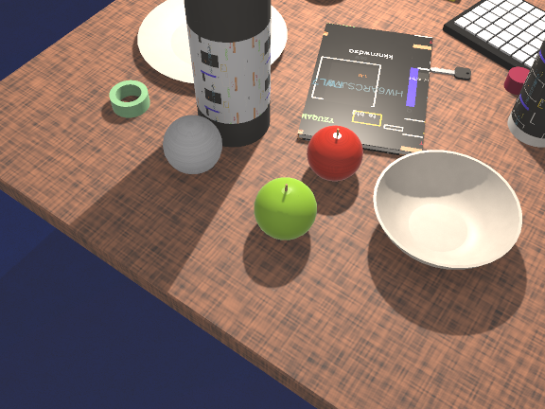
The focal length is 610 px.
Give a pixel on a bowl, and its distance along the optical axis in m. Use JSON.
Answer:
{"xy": [448, 209], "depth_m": 0.675}

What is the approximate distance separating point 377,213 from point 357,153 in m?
0.080

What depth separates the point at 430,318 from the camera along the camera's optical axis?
1.972 ft

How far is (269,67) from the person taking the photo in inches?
26.61

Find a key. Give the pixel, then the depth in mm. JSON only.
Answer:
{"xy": [456, 73], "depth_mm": 808}

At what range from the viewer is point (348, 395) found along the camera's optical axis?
0.555m

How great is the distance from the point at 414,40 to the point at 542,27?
177 millimetres

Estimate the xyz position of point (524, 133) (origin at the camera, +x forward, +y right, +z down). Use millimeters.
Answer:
(731, 299, -85)

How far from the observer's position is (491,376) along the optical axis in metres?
0.567

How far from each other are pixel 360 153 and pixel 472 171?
0.124 metres

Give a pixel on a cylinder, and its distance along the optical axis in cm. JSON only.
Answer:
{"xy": [516, 80], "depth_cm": 77.7}

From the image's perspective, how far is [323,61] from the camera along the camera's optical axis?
0.812 meters

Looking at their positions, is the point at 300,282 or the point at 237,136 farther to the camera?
the point at 237,136

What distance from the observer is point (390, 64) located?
0.808 metres

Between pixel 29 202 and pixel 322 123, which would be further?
pixel 322 123

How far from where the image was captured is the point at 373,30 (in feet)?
2.790

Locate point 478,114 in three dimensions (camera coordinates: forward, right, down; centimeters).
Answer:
(76.9, 25.7, -11.3)

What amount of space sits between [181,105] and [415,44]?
0.329 metres

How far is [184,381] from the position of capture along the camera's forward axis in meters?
1.482
